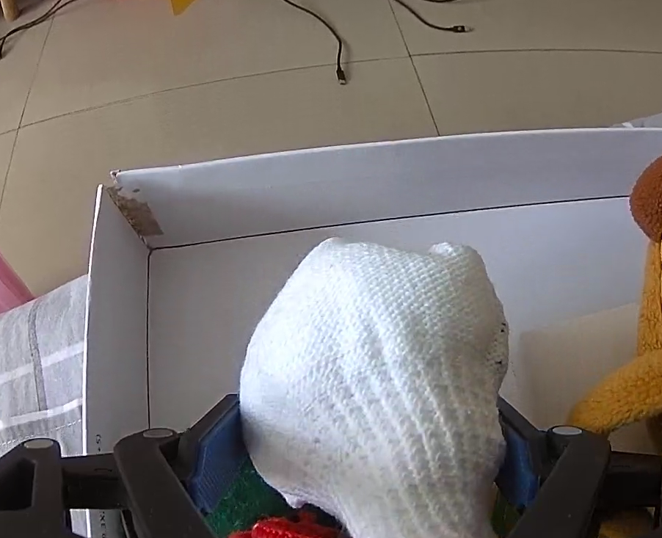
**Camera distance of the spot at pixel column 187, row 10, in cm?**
79.8 cm

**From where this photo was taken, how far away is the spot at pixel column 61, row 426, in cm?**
19.3 cm

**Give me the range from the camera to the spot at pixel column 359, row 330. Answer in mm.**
106 mm

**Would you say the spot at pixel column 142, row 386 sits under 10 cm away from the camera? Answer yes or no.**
No

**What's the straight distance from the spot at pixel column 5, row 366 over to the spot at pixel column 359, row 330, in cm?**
18.4 cm

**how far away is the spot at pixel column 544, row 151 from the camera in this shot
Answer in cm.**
20.6 cm

